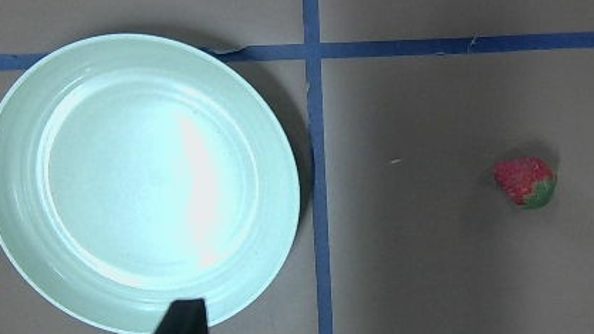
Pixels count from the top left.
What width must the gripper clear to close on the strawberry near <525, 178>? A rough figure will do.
The strawberry near <525, 178> is roughly 4 centimetres across.

